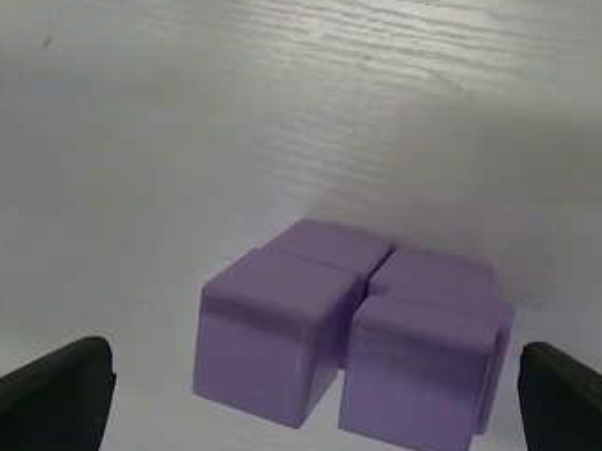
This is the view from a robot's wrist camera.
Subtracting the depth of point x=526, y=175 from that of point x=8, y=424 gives -8.3 cm.
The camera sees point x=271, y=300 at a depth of 16.0 cm.
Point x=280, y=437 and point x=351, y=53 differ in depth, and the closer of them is point x=351, y=53.
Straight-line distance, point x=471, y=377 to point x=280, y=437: 11.2 cm.
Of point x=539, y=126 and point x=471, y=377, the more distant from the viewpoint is point x=539, y=126.
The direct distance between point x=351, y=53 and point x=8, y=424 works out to 13.2 cm.
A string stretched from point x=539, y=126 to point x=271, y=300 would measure 8.4 cm.
